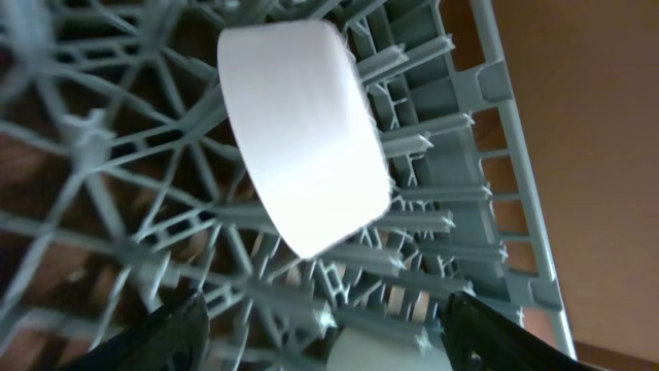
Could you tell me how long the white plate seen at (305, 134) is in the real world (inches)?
3.7 in.
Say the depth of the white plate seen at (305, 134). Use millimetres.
125 mm.
